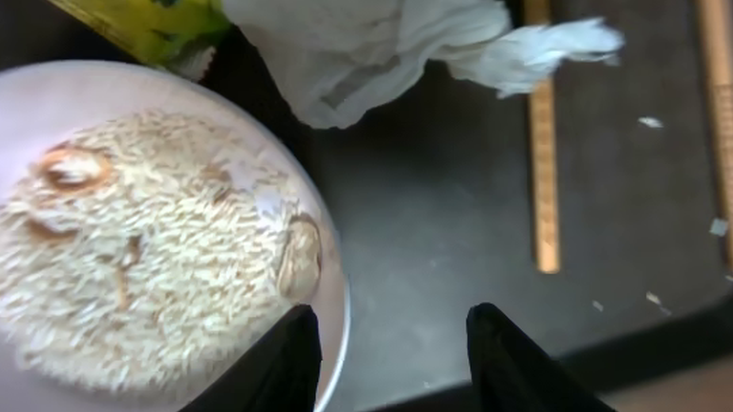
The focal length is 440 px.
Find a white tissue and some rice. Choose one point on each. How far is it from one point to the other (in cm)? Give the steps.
White tissue: at (348, 12), depth ≈ 12.4 cm
Rice: at (132, 266), depth ≈ 13.9 cm
Gap across the image ≈ 10.3 cm
Depth gap = 13.9 - 12.4 = 1.5 cm
Straight-line distance = √(gap across the image² + depth gap²) = √(10.3² + 1.5²) = 10.4 cm
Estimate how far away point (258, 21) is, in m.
0.127
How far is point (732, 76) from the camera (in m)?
0.152
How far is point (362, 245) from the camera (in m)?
0.157
